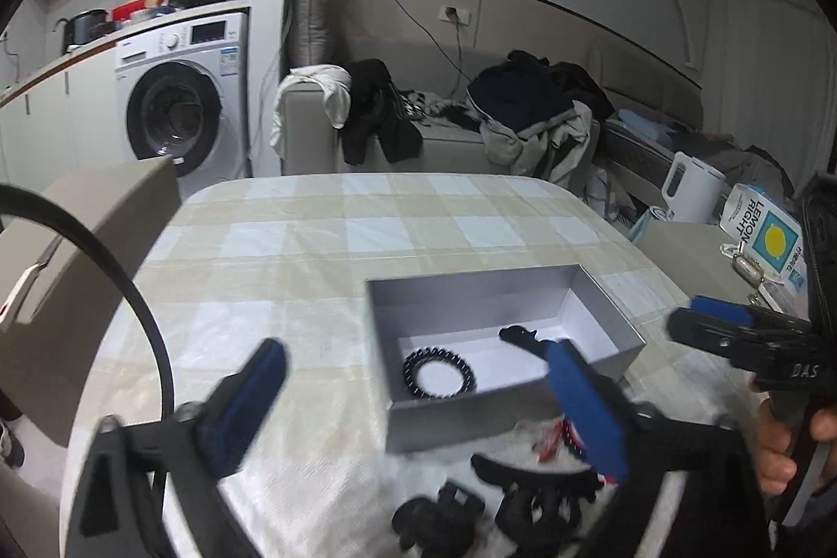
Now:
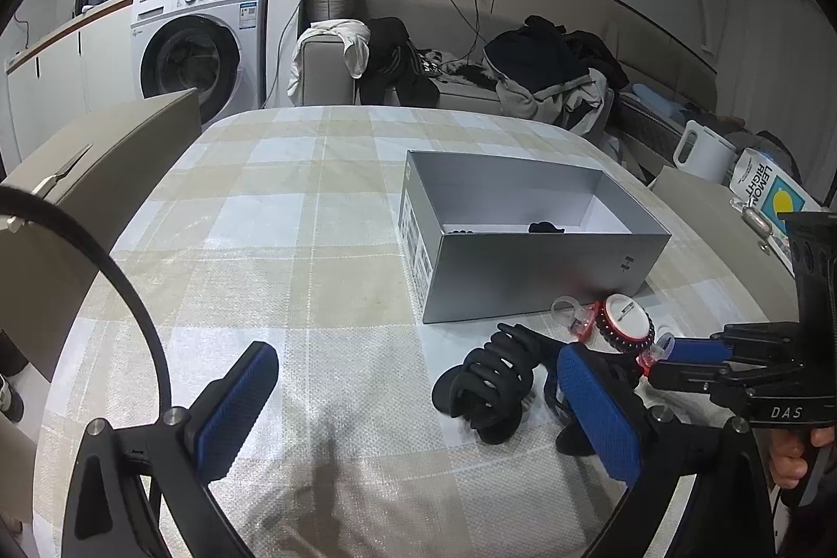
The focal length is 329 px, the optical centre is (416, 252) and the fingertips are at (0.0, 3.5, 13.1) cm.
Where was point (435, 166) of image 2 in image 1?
[395, 290]
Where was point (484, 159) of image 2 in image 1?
[449, 276]
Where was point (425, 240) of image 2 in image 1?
[381, 388]
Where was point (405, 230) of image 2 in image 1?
[368, 355]
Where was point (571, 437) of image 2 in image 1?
[520, 554]
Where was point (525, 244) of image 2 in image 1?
[476, 394]
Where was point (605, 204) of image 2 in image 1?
[581, 300]
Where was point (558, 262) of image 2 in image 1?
[520, 394]
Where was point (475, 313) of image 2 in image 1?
[437, 442]
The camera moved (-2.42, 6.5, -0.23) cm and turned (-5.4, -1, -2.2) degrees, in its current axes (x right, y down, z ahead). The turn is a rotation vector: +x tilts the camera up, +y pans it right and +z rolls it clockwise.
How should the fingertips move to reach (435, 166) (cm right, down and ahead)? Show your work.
Same point in image 1: (395, 290)
Lens distortion: small
Without the rotation = (395, 290) rotated by (5.4, 1, 2.2) degrees = (400, 258)
Disparity in y = 258 − 166 = 92 px
Pixels from centre = 258 − 252 = 6 px
Depth = (focal length × move down − pixels from centre × move ahead) / disparity = (329 × 6.5 − 6 × (-0.23)) / 92 = (2138.5 − (-1.38)) / 92 = 2139.88 / 92 = 23.3 cm
Right of the camera ≈ 1.4 cm
Down from the camera ≈ -6.3 cm
Offset = (right, down, depth) − fingertips = (1.4, -6.3, 23.3) − (0.0, 3.5, 13.1) = (1.4, -9.8, 10.2) cm
Between the fingers? no
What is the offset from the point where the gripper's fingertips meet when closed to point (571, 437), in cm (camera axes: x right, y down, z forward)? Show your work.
Same point in image 1: (520, 554)
Lens distortion: too large to triangulate
Depth ≈ 12.5 cm
Right of the camera ≈ 7.3 cm
Down from the camera ≈ 8.7 cm
Offset = (right, down, depth) − fingertips = (7.3, 8.7, 12.5) − (0.0, 3.5, 13.1) = (7.3, 5.2, -0.6) cm
Between the fingers? no
